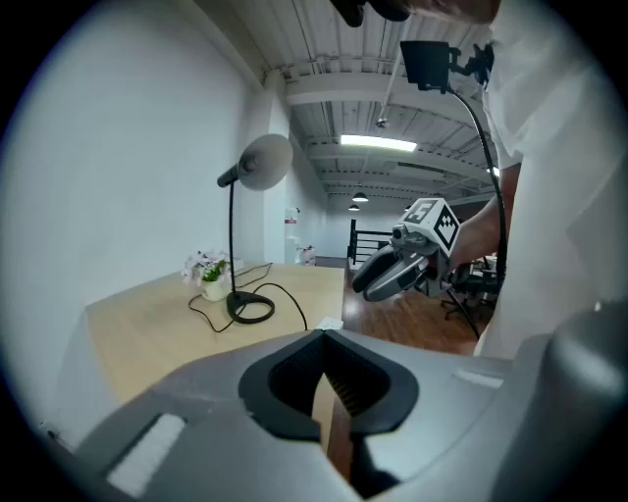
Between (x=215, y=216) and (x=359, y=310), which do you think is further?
(x=359, y=310)

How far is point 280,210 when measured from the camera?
1.613m

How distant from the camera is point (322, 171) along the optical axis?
4116mm

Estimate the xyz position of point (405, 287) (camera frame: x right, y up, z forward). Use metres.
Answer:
(0.131, -0.052, 0.193)

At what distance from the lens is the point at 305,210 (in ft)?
10.931

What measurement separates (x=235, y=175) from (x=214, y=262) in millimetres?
288

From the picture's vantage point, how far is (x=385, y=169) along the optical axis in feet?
11.332

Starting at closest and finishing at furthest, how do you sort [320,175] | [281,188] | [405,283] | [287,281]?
[405,283] < [287,281] < [281,188] < [320,175]

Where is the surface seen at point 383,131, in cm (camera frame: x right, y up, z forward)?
(119.3, 212.6, 205.3)

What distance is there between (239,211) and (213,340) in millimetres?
1282

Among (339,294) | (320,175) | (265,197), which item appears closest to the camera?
(339,294)

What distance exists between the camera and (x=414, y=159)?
2378 mm

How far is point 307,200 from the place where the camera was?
11.149 ft

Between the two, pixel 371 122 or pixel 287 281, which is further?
pixel 371 122

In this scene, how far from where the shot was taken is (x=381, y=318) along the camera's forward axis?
60.74 inches

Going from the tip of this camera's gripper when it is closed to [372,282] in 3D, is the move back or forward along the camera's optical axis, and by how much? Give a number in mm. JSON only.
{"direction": "forward", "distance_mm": 94}

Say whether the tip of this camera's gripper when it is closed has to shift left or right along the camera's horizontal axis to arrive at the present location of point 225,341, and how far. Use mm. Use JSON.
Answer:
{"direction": "left", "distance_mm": 226}

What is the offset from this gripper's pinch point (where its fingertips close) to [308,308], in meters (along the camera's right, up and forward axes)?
(-0.030, -0.135, 0.370)

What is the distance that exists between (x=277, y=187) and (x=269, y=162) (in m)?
1.255

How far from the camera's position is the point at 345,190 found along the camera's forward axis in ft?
14.622

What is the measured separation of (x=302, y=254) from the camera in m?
2.995

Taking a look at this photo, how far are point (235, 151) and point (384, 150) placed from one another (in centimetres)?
274.2

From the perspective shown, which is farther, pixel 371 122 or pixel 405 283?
pixel 371 122

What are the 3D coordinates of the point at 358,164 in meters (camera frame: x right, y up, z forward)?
(1.124, 2.294, 3.446)

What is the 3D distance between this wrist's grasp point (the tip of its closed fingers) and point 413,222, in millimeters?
204

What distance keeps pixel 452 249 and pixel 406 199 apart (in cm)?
513.6

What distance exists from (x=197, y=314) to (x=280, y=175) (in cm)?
49.3
